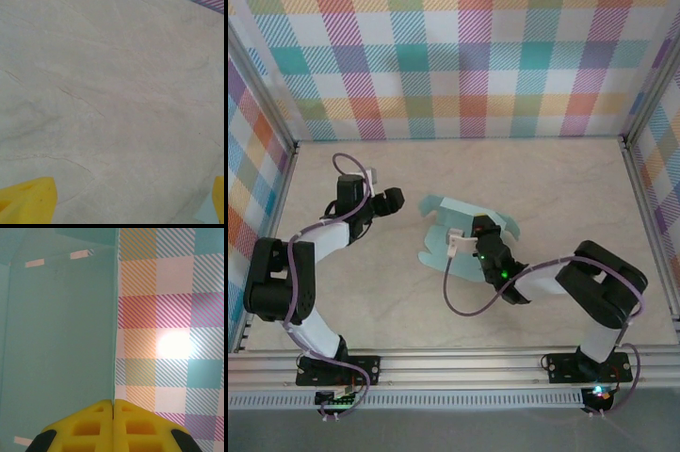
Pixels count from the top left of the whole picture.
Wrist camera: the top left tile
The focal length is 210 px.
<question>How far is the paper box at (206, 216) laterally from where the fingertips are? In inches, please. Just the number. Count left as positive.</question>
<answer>-2.9</answer>
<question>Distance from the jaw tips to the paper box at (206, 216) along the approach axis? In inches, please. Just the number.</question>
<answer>2.7</answer>
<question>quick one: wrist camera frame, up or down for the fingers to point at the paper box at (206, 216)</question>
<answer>down</answer>
